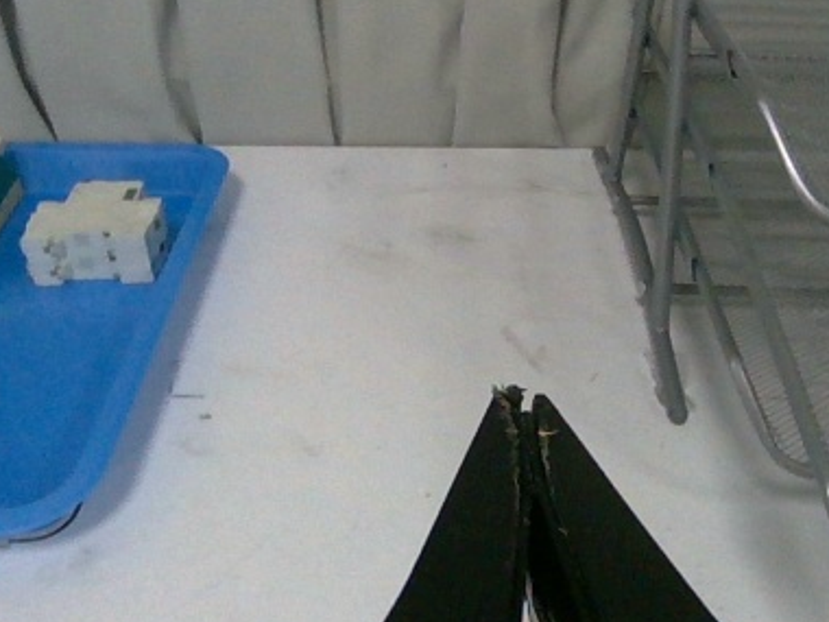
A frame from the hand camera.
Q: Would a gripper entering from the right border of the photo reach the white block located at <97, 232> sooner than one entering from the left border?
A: no
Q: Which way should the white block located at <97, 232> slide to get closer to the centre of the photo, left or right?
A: right
